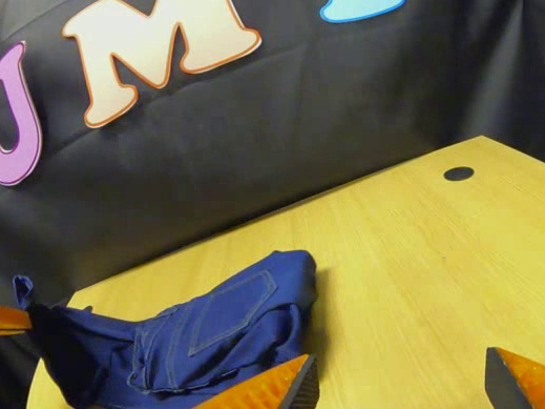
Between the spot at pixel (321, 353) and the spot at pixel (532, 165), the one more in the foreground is the spot at pixel (321, 353).
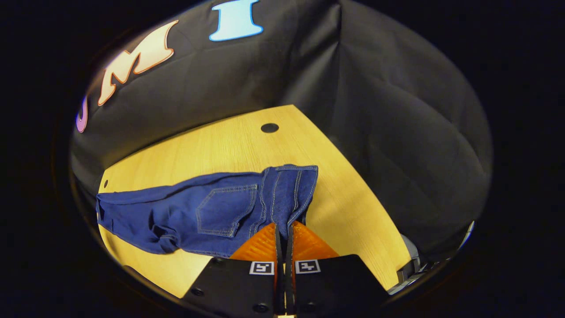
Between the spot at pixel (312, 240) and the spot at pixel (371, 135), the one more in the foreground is the spot at pixel (312, 240).
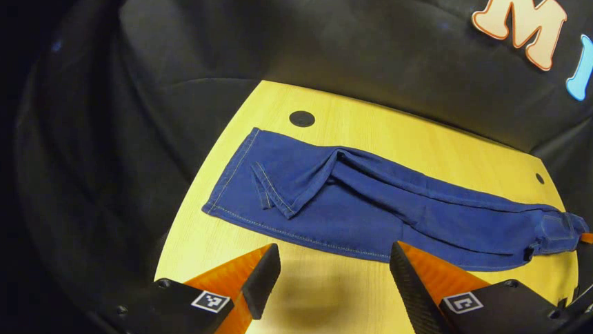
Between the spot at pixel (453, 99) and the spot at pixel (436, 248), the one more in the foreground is the spot at pixel (436, 248).
